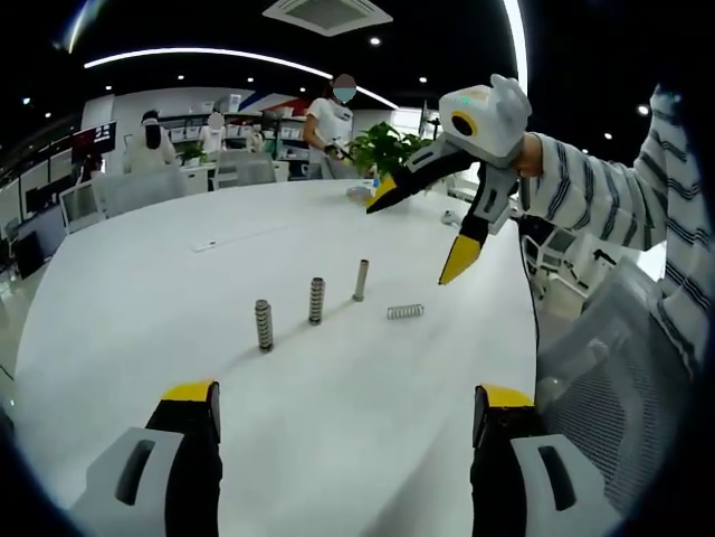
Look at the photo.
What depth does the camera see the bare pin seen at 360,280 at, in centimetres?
~31.1 cm.
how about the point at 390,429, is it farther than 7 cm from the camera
Yep.
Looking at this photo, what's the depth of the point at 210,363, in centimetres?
~19.3 cm.
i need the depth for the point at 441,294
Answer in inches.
~14.5 in.
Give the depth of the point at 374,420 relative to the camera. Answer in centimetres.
~17.3 cm.
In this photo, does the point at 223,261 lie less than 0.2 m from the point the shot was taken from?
Nope.
